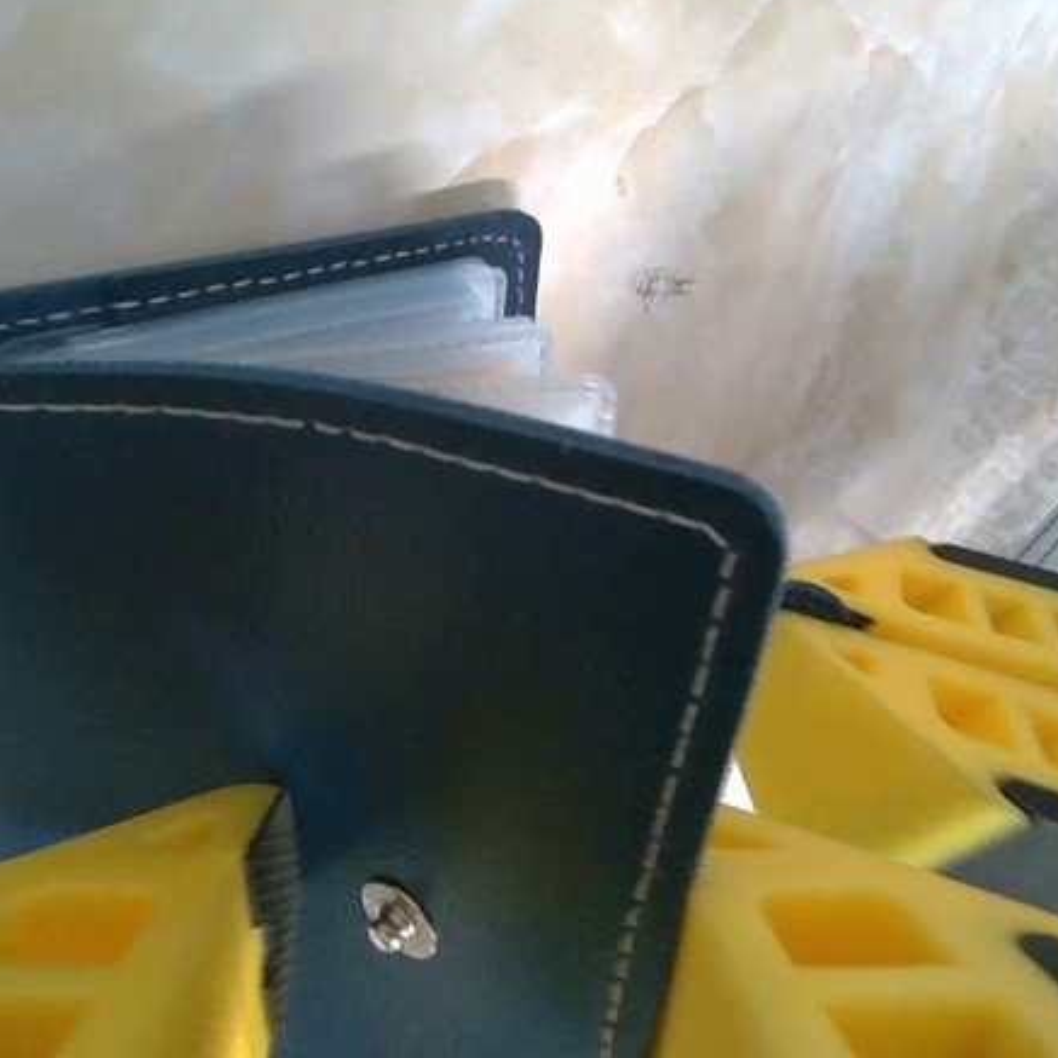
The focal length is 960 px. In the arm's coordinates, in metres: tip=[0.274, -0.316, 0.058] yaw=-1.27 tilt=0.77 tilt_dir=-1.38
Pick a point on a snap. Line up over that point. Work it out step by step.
Snap: at (395, 926)
Spot straight below the gripper: (216, 629)
Offset right in the picture ≈ -0.012 m, after correcting for the viewing angle (in raw pixels, the point is right of the landing spot)
Offset up in the picture ≈ 0.004 m
Picture right, in the arm's axes = (cos(yaw), sin(yaw)) = (cos(-1.27), sin(-1.27)) = (0.296, -0.955)
Picture up, in the arm's axes = (-sin(yaw), cos(yaw)) = (0.955, 0.296)
Move = offset right · picture right + offset up · picture up = -0.012 · (0.296, -0.955) + 0.004 · (0.955, 0.296) = (0.000, 0.013) m
Goal = tip + move = (0.274, -0.316) + (0.000, 0.013) = (0.274, -0.303) m
Distance to move = √(0.000² + 0.013²) = 0.013 m
Lined up before the move (within 0.02 m)? 0.013 < 0.02, so yes
